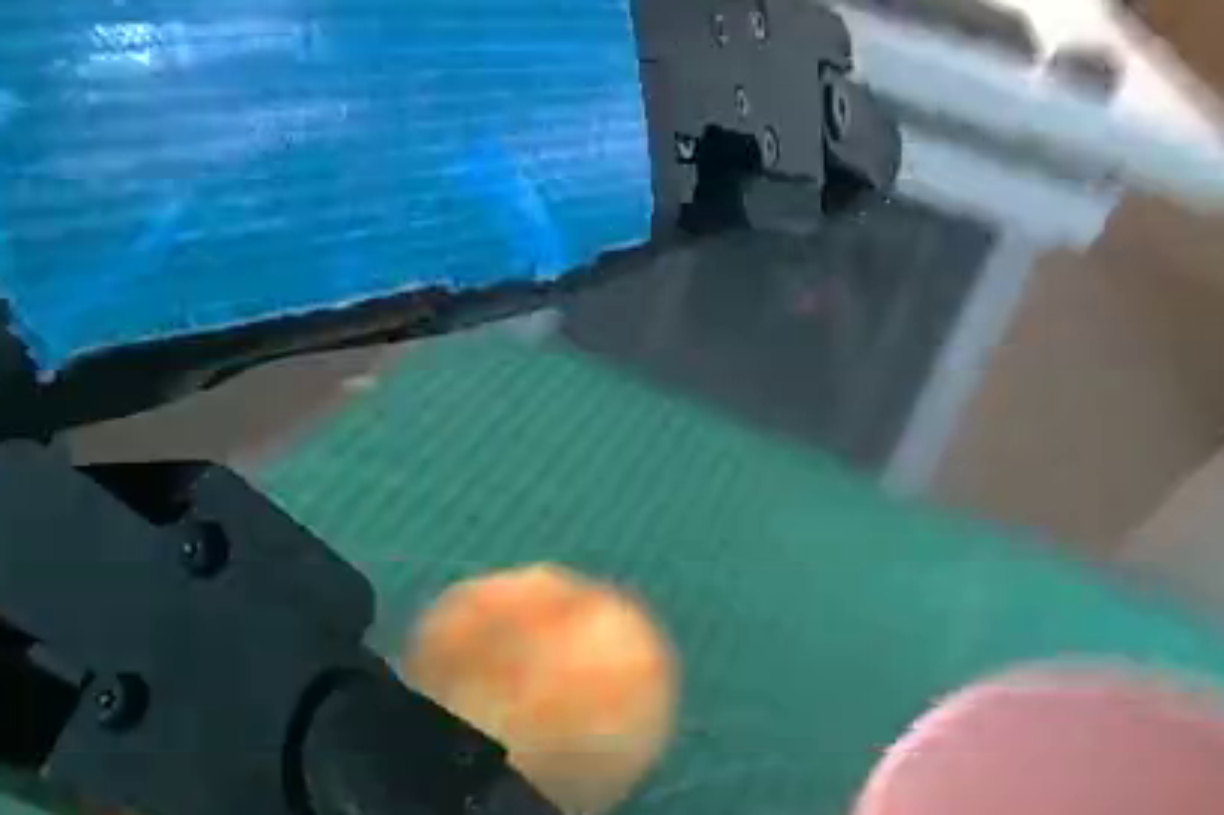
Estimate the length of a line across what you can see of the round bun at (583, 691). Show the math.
Actual size: about 7.7 cm
Opposite edges: (454, 583), (660, 756)
Size in pixels = sqrt((660 - 454)^2 + (756 - 583)^2) = 269 px
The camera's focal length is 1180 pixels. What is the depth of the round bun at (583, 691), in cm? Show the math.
Distance from the camera = focal length * actual size / size in pixels = 1180 * 7.7 / 269 = 33.8 cm
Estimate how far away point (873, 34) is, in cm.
113.3
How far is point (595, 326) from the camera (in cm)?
163.9
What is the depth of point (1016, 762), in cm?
29.6
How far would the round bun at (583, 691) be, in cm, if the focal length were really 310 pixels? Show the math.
Distance from the camera = focal length * actual size / size in pixels = 310 * 7.7 / 269 = 8.9 cm
